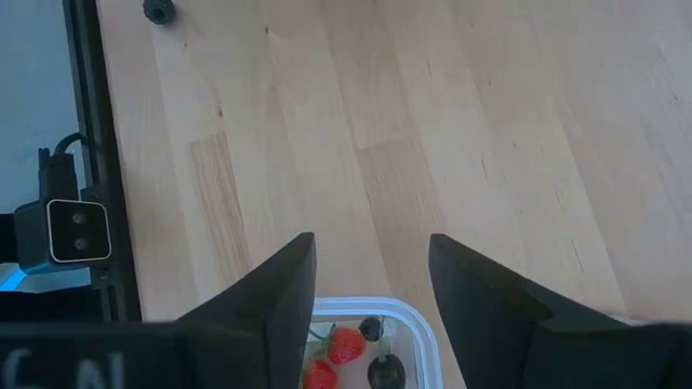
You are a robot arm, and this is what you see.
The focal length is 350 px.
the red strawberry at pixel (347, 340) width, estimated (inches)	0.9
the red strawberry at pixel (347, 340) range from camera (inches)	9.0
